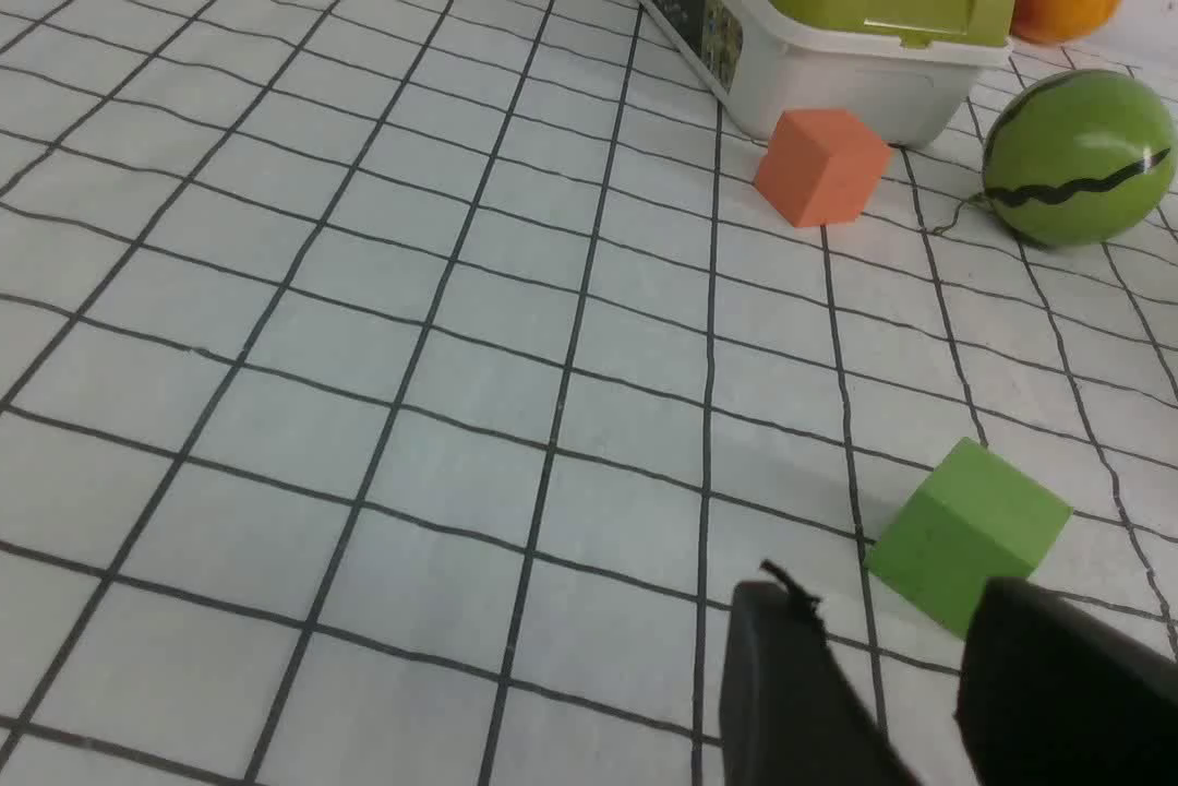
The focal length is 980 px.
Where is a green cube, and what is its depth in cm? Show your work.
Position in the image: (966, 536)
Endpoints: (916, 607), (1018, 471)
Apparent size = sqrt((1018 - 916)^2 + (607 - 471)^2) = 170 px
True size: about 4.7 cm
Distance from the camera = focal length * true size / apparent size = 980 * 4.7 / 170 = 27.1 cm
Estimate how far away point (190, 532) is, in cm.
24.3
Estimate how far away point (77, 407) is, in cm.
26.4
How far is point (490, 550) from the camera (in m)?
0.260
